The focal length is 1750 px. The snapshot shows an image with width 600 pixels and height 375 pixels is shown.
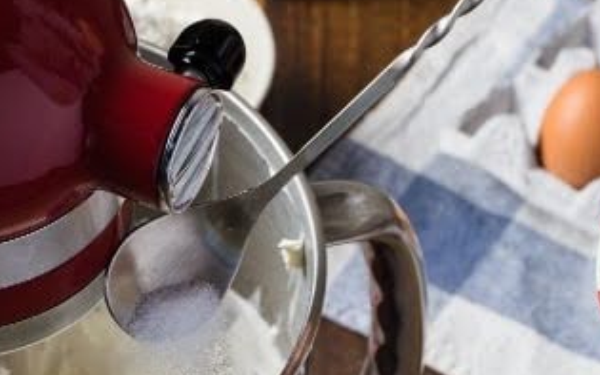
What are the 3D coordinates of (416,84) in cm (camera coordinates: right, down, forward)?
(7, -6, 112)

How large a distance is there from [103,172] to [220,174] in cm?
21

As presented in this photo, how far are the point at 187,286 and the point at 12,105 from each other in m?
0.16

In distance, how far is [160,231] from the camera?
1.96 ft

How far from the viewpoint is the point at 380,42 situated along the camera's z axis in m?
1.15

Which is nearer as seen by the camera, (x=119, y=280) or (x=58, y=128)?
(x=58, y=128)

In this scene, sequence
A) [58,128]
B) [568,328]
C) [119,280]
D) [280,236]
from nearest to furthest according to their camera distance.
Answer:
[58,128] → [119,280] → [280,236] → [568,328]

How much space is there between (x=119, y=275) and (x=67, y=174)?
0.30ft

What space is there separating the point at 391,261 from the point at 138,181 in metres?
0.22

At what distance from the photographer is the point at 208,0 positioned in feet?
3.70

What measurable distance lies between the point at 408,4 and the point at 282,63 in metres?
0.10

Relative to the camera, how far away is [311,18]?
46.1 inches

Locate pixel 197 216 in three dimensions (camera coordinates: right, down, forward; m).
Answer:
(-0.04, 0.01, 0.61)

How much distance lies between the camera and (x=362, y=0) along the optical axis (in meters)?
1.18

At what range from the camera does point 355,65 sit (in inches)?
44.8

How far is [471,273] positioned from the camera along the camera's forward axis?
1035 mm

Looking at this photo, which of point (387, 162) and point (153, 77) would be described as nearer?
point (153, 77)

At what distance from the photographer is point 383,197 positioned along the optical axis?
26.0 inches

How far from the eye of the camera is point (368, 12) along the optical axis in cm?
117

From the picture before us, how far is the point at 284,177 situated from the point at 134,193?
116mm

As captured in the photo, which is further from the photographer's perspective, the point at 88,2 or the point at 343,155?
the point at 343,155

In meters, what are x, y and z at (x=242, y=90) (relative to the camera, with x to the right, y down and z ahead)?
(-0.03, -0.06, 1.07)

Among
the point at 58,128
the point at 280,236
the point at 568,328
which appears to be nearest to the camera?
the point at 58,128
